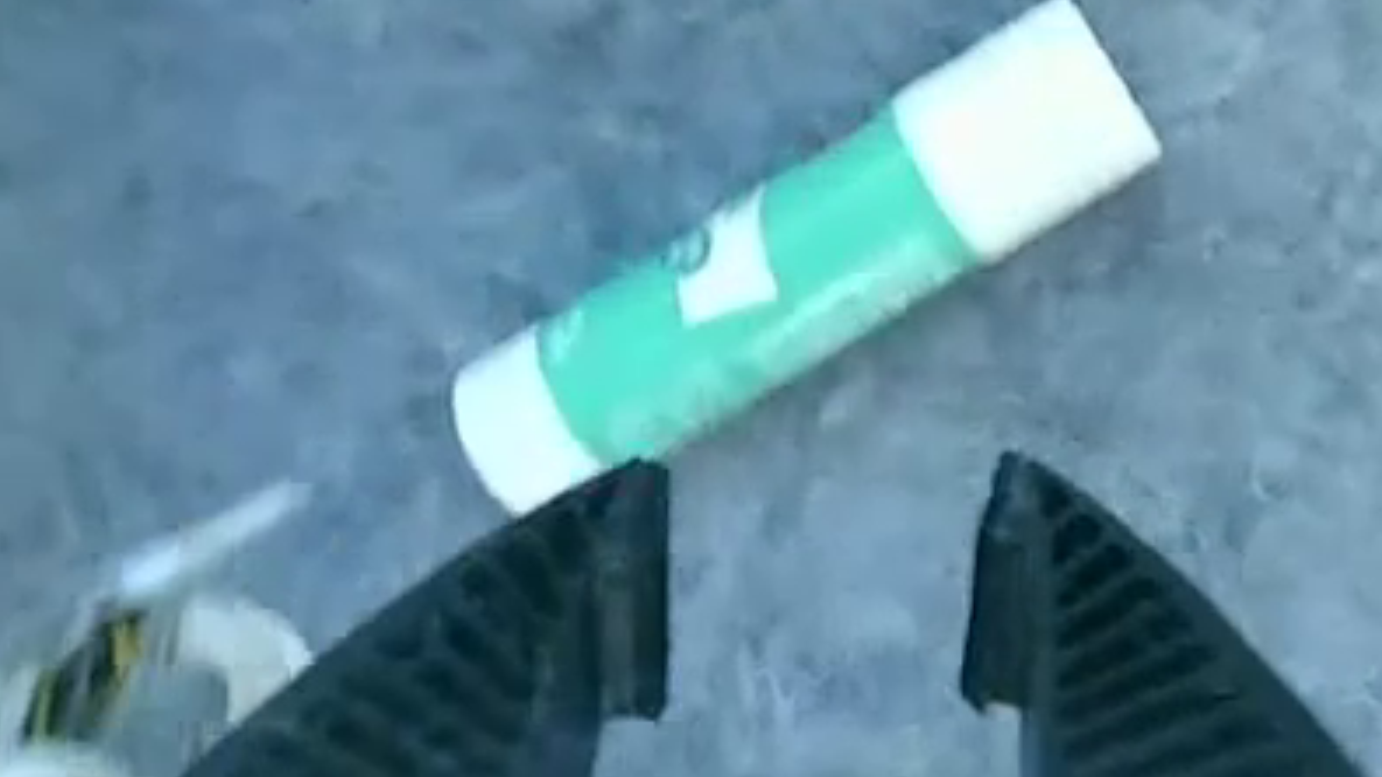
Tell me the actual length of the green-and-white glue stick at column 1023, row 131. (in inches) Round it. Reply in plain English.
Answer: The overall length of the green-and-white glue stick at column 1023, row 131 works out to 3in.
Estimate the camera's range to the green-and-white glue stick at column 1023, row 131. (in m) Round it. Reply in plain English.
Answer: The distance from the camera to the green-and-white glue stick at column 1023, row 131 is 0.16m.
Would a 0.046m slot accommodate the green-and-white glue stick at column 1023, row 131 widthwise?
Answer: Yes.
